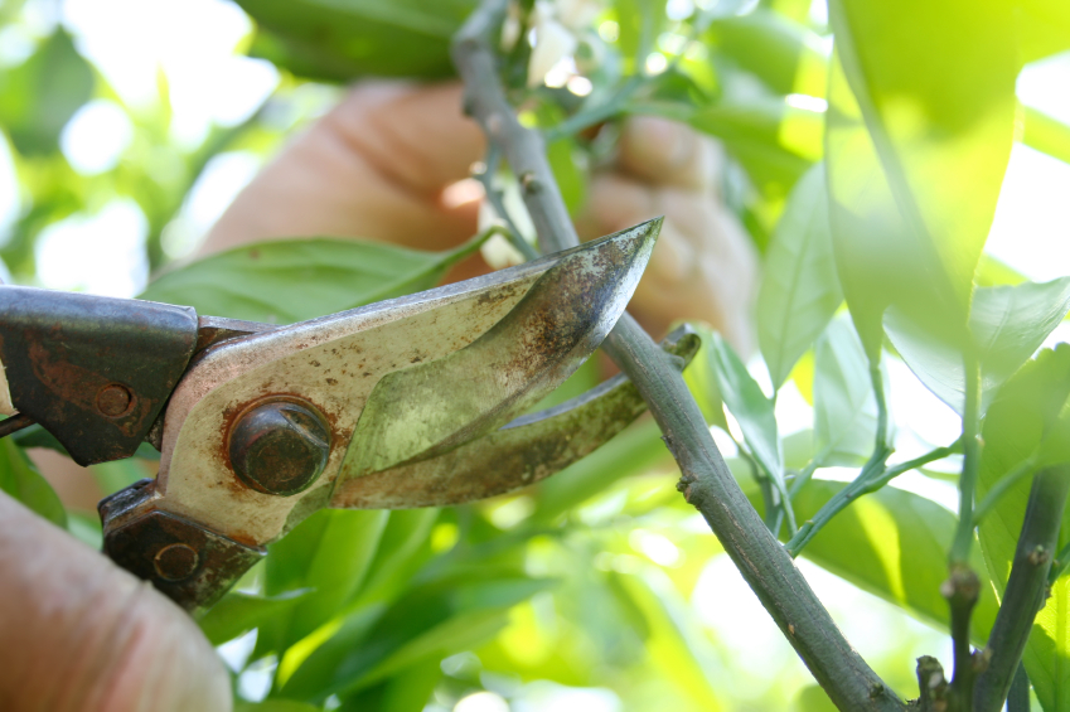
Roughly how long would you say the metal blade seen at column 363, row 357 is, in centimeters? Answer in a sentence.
It's 8.1 cm long.
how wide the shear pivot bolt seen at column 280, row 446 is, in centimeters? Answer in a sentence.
My estimate is 1.6 cm.
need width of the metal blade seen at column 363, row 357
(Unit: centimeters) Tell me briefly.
Something like 2.4 cm.
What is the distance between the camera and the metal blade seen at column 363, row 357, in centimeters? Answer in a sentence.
The metal blade seen at column 363, row 357 sits about 16.2 cm away.
